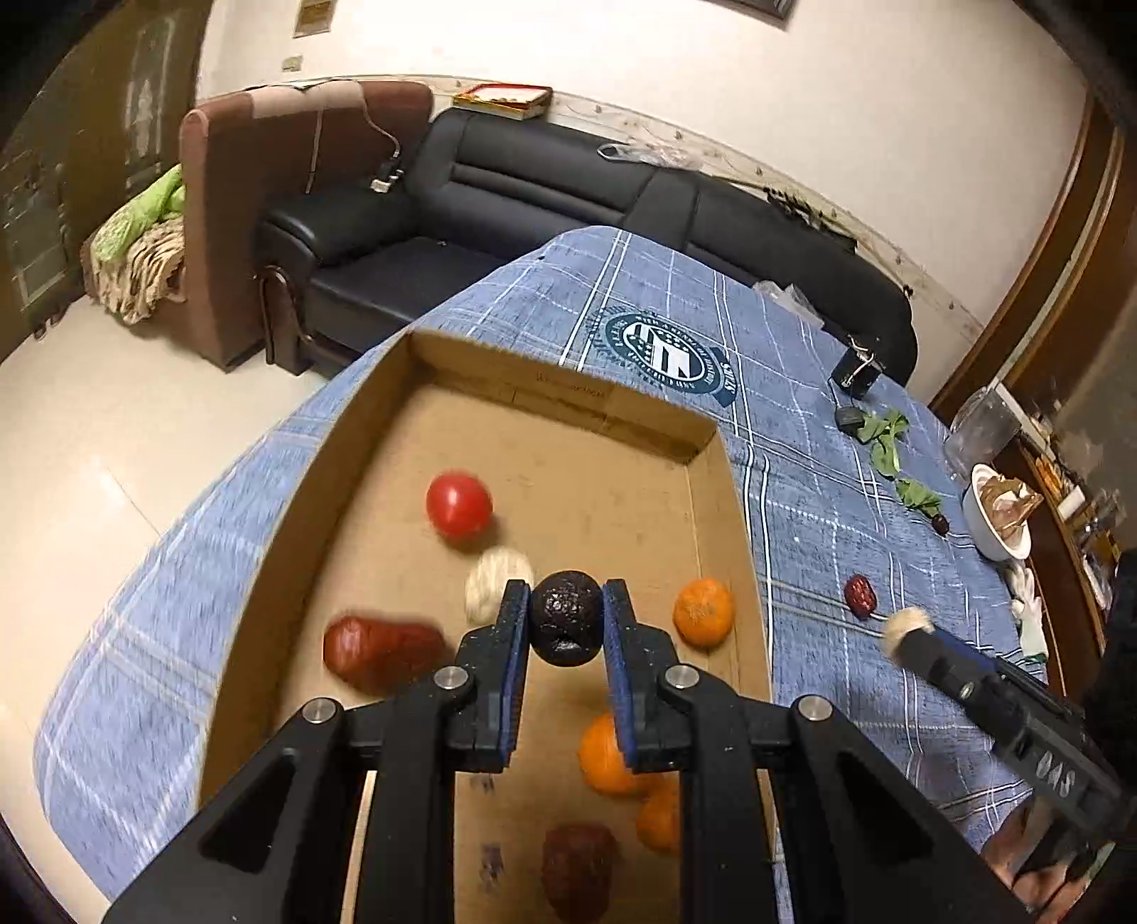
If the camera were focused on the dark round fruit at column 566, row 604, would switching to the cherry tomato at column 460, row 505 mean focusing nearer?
no
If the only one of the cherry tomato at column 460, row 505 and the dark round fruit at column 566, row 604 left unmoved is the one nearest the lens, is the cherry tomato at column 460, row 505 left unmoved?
no
